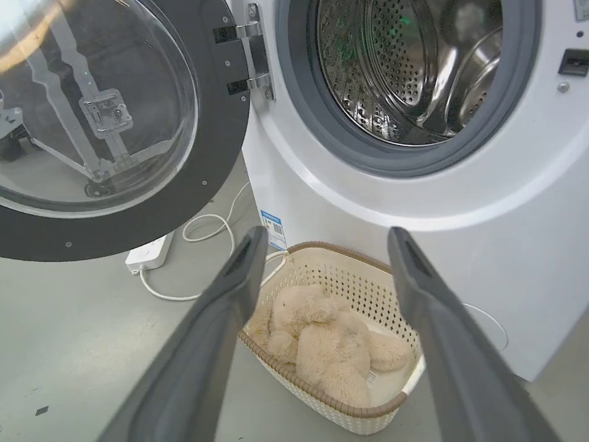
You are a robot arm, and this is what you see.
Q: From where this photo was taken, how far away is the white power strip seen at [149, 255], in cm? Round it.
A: 85cm
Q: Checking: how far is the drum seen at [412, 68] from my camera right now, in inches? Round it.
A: 26in
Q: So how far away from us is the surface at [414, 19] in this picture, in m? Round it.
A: 0.61m
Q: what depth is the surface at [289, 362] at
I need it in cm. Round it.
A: 50cm
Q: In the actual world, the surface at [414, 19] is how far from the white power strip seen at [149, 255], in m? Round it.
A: 0.87m
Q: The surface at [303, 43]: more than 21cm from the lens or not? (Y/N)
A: Y
